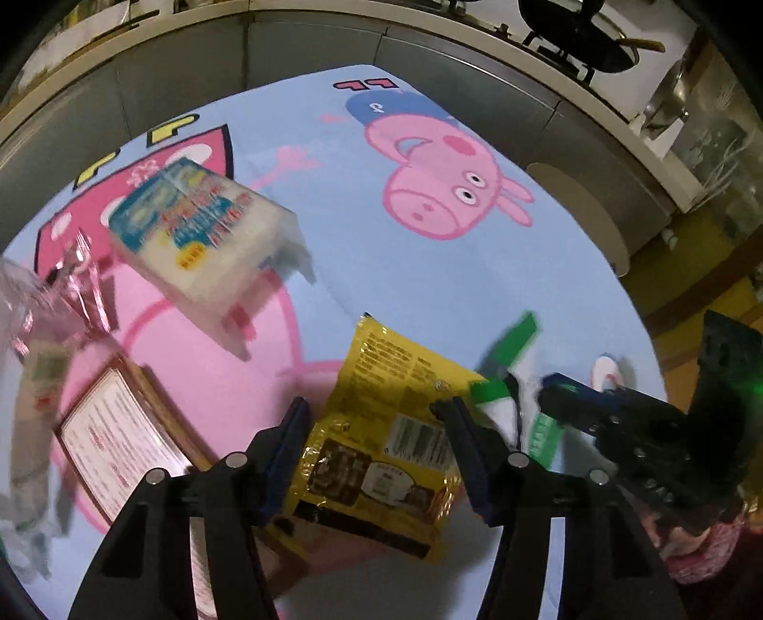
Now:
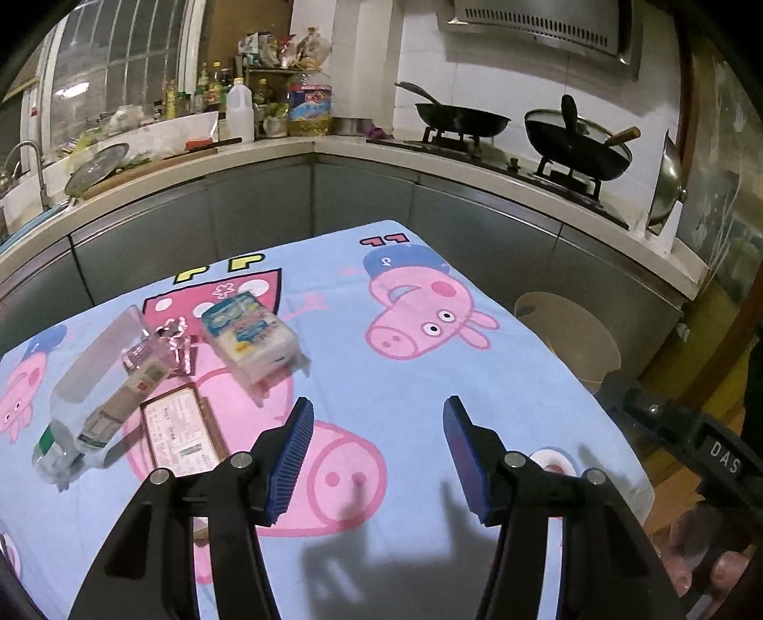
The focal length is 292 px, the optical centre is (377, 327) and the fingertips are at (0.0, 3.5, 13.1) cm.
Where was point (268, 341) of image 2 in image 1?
[240, 234]
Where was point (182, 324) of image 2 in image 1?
[82, 246]
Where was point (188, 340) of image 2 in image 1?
[95, 270]
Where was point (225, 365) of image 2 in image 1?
[165, 294]
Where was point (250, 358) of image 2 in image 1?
[215, 275]
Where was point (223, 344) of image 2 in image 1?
[154, 260]
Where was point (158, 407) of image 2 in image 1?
[79, 428]
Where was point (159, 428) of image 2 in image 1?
[96, 471]
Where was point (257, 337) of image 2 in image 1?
[215, 230]
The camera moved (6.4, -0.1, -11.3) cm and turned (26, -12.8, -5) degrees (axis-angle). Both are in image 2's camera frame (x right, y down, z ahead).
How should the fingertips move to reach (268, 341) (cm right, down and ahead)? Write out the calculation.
In image 1: (240, 234)
Lens distortion: large, but it has little effect on this depth
Corrected for the turn = (240, 234) rotated by (-26, 12.8, 5) degrees = (320, 364)
Disparity in x = 320 - 268 = 52 px
Pixels from centre = 320 - 377 = -57 px
Depth = (focal length * move right - pixels from centre * move ahead) / disparity = (292 * 6.4 - (-57) * (-11.3)) / 52 = (1868.8 - 644.1) / 52 = 1224.7 / 52 = 23.6 cm
Right of the camera: about -9.3 cm
Down from the camera: about 1.2 cm
Offset = (right, down, depth) - fingertips = (-9.3, 1.2, 23.6) - (0.0, 3.5, 13.1) = (-9.3, -2.3, 10.5) cm
If I closed now, would that point be between the fingertips? no
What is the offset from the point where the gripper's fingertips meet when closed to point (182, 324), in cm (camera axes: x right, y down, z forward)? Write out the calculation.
In image 1: (82, 246)
Lens distortion: too large to triangulate
Depth: about 26.4 cm
Right of the camera: about -20.9 cm
Down from the camera: about -0.3 cm
Offset = (right, down, depth) - fingertips = (-20.9, -0.3, 26.4) - (0.0, 3.5, 13.1) = (-20.9, -3.8, 13.3) cm
If I closed now, would that point be between the fingertips? no
